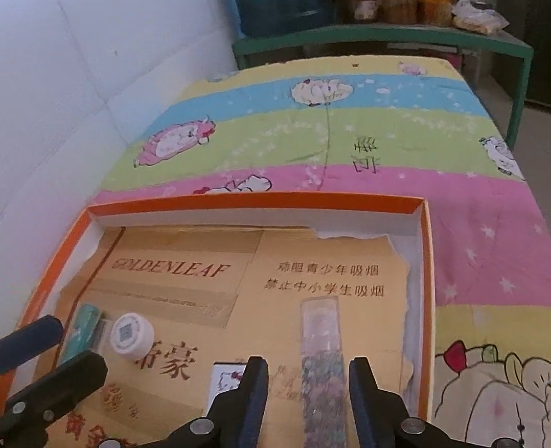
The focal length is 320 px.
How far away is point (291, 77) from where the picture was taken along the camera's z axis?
0.476 metres

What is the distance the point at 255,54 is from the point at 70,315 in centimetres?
85.2

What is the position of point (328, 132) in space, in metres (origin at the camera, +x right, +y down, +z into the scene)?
(0.053, -0.098, 0.319)

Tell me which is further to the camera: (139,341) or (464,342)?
(139,341)

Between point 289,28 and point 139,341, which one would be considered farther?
point 289,28

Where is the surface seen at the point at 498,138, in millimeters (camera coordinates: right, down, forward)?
(229, -104, 267)

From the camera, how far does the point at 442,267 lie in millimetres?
178

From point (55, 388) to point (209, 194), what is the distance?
164mm

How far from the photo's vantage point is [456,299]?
0.525ft

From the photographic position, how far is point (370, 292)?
173 mm

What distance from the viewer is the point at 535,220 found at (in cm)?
18.5

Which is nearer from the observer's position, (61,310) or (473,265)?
(473,265)

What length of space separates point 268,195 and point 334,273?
6.8 centimetres

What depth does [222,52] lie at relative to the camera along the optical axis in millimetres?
736

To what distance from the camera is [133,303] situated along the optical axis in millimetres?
211

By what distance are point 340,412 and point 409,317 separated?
0.220ft

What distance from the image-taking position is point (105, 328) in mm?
199
